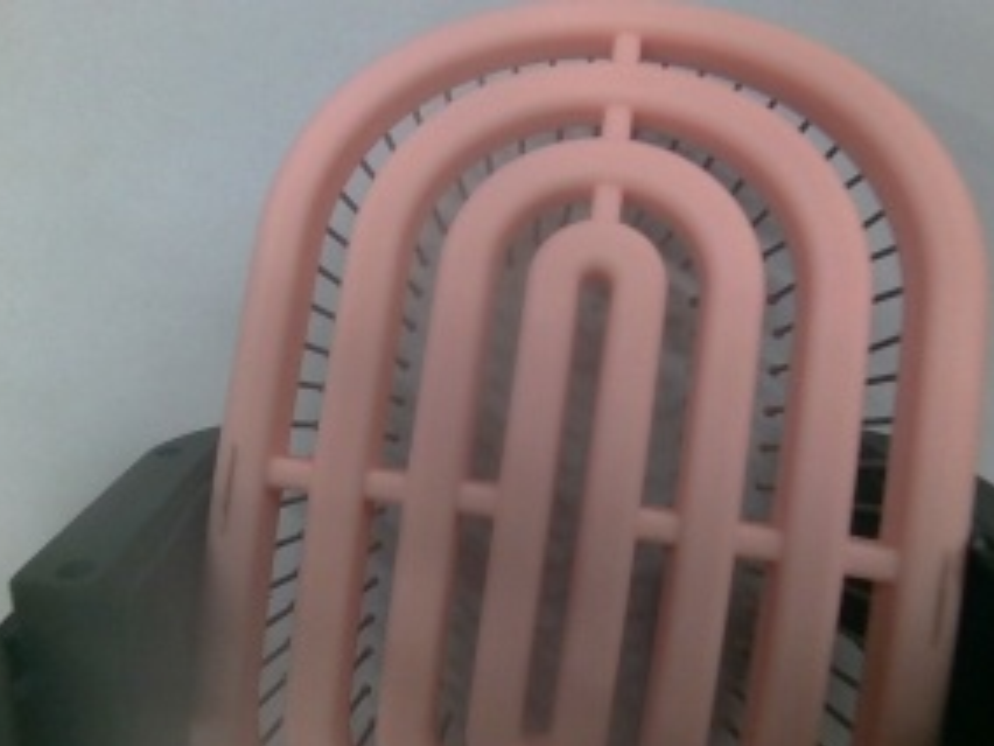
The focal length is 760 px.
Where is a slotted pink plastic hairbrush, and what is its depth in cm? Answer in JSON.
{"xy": [617, 281], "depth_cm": 6.8}
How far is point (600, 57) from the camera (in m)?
0.075
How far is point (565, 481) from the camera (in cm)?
7.1
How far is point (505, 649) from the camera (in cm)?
6.9
